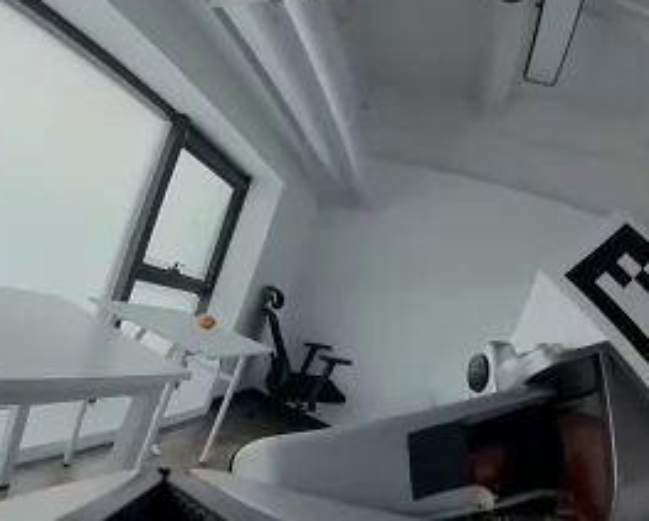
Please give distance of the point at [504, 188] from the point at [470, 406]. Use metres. 3.75 m.
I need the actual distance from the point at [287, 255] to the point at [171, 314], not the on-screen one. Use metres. 1.59 m.
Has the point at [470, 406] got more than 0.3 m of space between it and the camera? No.
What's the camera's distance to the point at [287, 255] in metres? 3.15 m.
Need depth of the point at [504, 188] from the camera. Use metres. 3.46 m.
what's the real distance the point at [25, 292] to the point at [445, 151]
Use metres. 3.56 m.
